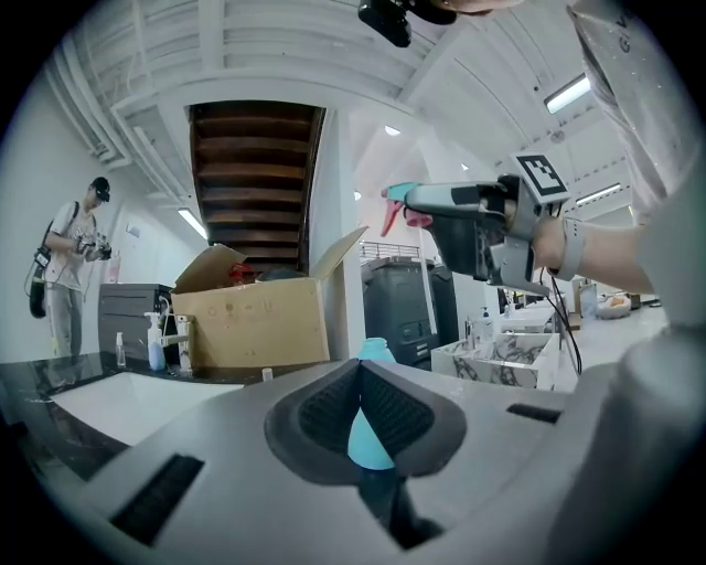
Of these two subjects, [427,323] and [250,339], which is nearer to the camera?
[250,339]

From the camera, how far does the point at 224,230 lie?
179.0cm

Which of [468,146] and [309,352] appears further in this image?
[468,146]

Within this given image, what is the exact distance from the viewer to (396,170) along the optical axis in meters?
2.715

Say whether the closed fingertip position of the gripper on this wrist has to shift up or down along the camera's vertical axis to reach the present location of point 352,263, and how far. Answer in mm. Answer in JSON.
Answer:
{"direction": "up", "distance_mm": 142}

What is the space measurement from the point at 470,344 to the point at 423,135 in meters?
1.894

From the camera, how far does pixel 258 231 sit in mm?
1948

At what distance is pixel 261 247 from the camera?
84.16 inches

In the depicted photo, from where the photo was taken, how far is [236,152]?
1.208 metres

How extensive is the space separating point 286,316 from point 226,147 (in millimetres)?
1843

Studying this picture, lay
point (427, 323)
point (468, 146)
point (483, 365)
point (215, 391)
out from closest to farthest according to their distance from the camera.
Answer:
point (215, 391) < point (483, 365) < point (427, 323) < point (468, 146)

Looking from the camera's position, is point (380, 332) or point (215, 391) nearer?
point (215, 391)

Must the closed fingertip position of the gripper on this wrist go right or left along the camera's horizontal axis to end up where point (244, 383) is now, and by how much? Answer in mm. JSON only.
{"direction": "left", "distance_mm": 292}

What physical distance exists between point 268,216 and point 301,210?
1.376 ft

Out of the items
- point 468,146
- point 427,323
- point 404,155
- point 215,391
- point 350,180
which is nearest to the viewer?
point 215,391

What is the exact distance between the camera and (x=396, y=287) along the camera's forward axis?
3.365ft

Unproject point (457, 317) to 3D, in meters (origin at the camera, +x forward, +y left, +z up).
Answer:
(1.160, -0.789, -0.288)

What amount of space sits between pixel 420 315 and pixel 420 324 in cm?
6.7

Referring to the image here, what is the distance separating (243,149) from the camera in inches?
47.09

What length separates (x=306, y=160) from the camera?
148.4 cm

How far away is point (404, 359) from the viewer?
37.25 inches

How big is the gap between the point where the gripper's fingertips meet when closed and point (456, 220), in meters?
0.189

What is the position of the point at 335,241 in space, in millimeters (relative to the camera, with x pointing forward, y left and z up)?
(993, 119, 238)

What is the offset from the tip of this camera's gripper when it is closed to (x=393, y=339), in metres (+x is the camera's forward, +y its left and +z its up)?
(0.834, -0.216, -0.298)

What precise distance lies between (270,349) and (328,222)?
96.2 centimetres

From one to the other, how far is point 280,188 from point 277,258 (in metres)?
0.978

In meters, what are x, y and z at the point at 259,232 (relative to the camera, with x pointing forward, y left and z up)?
(1.952, 1.244, 0.624)
